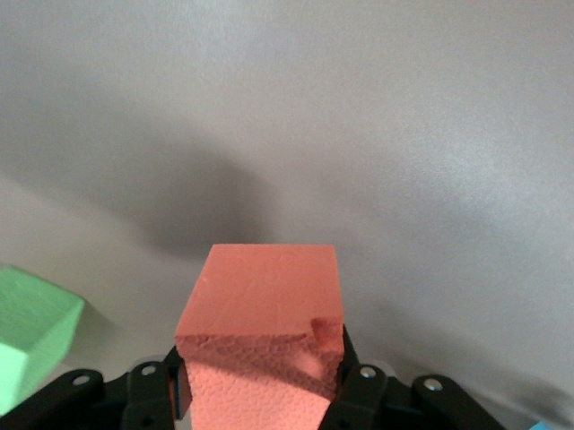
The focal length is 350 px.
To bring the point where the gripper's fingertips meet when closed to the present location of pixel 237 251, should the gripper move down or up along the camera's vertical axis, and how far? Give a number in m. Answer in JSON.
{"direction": "up", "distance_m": 0.047}

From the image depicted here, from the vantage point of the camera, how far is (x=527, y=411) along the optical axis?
0.989 ft

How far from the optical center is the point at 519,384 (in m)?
0.291

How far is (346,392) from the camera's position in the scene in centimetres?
10.1

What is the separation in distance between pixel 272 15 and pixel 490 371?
0.313 metres

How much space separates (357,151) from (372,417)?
0.166 meters

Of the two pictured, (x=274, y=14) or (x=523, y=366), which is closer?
(x=274, y=14)

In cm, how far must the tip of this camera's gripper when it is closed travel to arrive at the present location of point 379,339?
14.3

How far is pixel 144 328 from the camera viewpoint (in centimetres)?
27.5

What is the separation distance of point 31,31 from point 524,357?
41.5cm

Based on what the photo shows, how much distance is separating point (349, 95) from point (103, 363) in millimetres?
285

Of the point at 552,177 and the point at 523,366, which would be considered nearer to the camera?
the point at 552,177

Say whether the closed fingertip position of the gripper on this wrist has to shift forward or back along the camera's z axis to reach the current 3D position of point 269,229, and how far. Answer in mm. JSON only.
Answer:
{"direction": "forward", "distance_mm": 79}

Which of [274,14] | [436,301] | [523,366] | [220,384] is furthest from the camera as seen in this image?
[523,366]

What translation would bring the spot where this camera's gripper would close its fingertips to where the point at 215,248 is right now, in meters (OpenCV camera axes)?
(-0.025, -0.048, 0.001)

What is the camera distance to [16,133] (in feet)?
0.729

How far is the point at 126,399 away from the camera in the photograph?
10.1 cm

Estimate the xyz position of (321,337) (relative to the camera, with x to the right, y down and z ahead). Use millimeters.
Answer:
(11, 41, 121)

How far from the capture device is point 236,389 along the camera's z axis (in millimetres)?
126

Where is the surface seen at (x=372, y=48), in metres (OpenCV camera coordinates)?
(0.048, -0.099, 0.201)

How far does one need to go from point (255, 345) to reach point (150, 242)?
6.28 inches

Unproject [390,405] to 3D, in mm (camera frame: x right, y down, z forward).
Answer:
(31, 57, 105)

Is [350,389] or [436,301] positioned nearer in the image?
[350,389]

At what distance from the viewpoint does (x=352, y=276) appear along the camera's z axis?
0.838 feet

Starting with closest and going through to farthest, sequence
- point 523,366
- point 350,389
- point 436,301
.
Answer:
point 350,389 < point 436,301 < point 523,366

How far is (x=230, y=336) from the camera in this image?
116 millimetres

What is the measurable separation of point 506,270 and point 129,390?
0.255 metres
